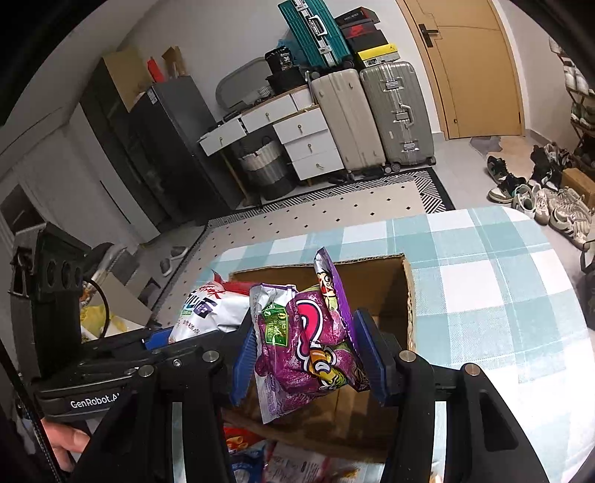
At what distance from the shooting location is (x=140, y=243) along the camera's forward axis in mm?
3100

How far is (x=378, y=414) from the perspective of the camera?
192 mm

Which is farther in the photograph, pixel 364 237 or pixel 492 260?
pixel 364 237

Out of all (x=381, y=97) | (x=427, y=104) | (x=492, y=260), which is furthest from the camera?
(x=427, y=104)

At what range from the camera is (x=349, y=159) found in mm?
1726

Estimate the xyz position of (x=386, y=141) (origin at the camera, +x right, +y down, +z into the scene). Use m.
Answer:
(0.605, -0.898, 1.528)

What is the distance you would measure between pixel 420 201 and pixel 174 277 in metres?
2.12

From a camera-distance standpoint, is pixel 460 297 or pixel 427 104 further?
pixel 427 104

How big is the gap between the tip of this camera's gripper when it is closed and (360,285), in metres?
0.13

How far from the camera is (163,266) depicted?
1972 mm

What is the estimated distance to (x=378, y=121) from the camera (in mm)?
1435

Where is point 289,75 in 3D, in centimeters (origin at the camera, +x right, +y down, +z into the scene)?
(-14.6, -140.7, 133.6)

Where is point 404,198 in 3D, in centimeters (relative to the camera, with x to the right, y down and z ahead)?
(66.0, -40.9, 143.4)

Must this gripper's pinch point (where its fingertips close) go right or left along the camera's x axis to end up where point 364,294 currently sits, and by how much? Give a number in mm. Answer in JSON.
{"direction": "right", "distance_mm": 63}

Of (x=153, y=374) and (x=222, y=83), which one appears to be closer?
(x=153, y=374)

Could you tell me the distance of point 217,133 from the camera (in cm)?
161.8

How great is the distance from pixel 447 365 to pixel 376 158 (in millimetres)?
1763

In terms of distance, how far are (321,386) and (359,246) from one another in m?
0.33

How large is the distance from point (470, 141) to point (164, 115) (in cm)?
280.3

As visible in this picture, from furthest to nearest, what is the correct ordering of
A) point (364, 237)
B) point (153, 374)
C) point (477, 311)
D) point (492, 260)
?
point (364, 237) → point (492, 260) → point (477, 311) → point (153, 374)

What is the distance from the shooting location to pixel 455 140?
1.65m

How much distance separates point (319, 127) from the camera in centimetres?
157.6

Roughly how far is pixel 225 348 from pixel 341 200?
5.560 ft

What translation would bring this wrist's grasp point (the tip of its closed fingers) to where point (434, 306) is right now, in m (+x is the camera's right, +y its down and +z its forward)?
(0.166, 0.029, 0.136)

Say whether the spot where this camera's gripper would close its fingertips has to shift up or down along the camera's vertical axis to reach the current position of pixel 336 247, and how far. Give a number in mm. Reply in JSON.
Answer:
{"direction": "up", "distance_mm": 56}

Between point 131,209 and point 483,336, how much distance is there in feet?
12.58

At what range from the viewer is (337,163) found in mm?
1777
